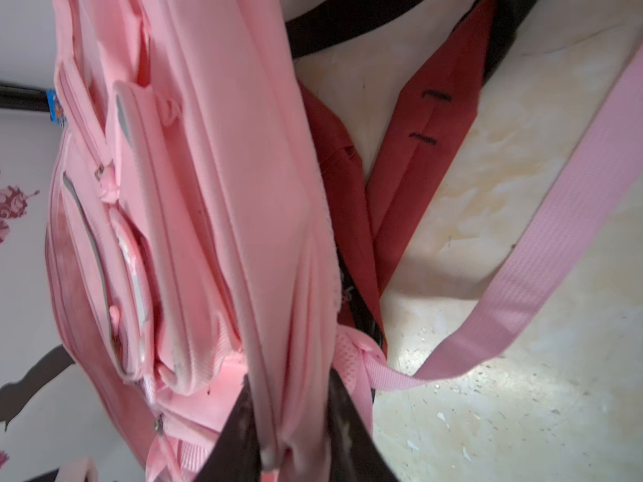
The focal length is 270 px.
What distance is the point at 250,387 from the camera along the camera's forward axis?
76 mm

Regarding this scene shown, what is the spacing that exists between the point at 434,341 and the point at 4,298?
29.26 inches

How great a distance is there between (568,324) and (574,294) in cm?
1.7

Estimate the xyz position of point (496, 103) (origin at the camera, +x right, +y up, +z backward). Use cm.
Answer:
(9.8, 7.3, -16.4)

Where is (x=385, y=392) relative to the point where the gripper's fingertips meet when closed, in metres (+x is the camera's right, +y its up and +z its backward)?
(0.060, -0.075, -0.152)

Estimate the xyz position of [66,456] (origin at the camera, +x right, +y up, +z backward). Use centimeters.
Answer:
(-54.5, -43.2, -52.9)

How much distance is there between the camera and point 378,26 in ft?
0.60

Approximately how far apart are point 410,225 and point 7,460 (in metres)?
0.82

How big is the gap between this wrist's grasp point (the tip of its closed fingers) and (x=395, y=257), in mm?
137

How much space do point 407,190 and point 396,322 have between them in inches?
3.92

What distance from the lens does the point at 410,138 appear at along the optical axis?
0.607 ft

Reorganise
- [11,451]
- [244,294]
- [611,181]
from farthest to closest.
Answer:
[11,451] → [611,181] → [244,294]

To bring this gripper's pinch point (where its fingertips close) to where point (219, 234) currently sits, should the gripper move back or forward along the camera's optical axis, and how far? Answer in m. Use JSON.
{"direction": "back", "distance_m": 0.026}

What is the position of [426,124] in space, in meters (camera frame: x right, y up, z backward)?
(0.066, 0.069, -0.179)

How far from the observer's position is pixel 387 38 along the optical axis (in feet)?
0.60

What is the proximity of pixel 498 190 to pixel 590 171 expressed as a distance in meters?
0.04

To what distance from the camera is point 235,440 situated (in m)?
0.07

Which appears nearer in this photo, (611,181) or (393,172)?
(611,181)

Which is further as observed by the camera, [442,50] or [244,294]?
[442,50]

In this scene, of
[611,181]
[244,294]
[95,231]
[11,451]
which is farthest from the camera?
[11,451]

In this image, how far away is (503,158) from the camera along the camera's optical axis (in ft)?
0.55

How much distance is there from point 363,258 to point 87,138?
19.8 centimetres

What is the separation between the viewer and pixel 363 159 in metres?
0.21

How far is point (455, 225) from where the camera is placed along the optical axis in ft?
0.62

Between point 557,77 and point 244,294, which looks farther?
point 557,77

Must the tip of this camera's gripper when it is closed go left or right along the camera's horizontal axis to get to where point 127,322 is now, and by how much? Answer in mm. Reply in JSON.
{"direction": "left", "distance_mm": 127}

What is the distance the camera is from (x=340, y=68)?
0.673ft
